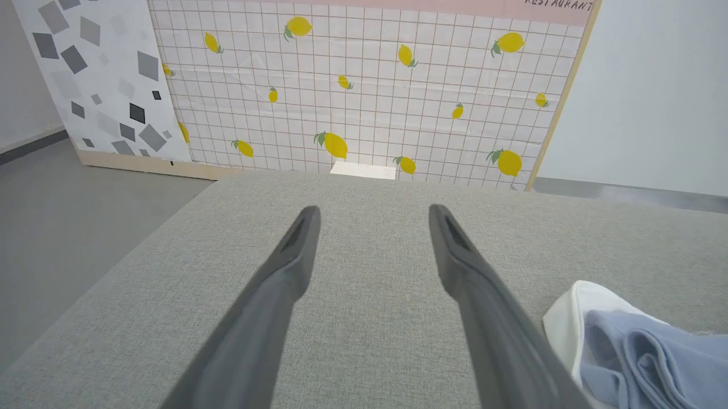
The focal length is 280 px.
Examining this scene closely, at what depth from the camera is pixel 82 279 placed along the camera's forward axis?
2.434ft

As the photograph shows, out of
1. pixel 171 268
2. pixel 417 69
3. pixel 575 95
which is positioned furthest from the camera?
pixel 575 95

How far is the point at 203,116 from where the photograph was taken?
100.1 cm

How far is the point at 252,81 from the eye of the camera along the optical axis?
2.976 feet

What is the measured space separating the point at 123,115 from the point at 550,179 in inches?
67.93

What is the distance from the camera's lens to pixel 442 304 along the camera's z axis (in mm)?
257

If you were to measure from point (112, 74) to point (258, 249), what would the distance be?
1.104m

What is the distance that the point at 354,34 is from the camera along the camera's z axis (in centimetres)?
79.7

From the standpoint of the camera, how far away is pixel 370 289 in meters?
0.271

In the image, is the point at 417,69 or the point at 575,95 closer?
the point at 417,69

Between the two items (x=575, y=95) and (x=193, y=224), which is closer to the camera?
(x=193, y=224)

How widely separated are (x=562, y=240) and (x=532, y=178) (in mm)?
702

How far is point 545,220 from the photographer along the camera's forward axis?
0.381 meters

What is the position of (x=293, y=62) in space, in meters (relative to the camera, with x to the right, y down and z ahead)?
(-0.212, -0.410, 0.859)

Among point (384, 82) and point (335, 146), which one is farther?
point (335, 146)

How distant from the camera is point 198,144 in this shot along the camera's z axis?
1.071m

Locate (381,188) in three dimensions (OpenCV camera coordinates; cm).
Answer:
(3.3, -1.0, 45.0)

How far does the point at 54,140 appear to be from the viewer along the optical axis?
1.440m

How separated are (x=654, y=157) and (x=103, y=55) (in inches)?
81.43

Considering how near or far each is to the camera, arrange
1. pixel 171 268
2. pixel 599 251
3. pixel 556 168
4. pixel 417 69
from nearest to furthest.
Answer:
pixel 171 268
pixel 599 251
pixel 417 69
pixel 556 168

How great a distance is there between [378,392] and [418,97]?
0.823 metres

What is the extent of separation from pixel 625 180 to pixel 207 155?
66.89 inches

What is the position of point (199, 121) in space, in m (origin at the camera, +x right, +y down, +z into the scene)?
(-0.593, -0.269, 1.013)
